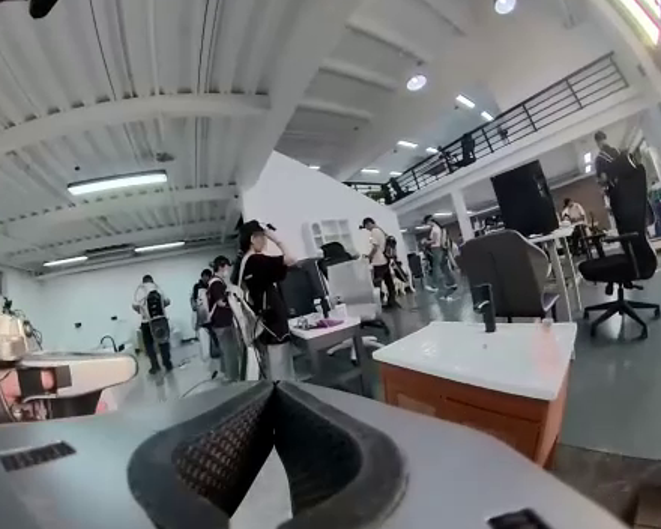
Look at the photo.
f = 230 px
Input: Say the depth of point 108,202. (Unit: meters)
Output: about 2.300 meters
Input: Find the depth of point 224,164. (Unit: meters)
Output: about 2.756 meters
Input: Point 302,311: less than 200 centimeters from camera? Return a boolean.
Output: false
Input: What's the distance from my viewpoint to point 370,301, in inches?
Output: about 84.5 inches
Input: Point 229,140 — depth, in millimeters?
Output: about 2321 millimeters
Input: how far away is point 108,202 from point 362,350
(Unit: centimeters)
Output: about 388.1 centimeters
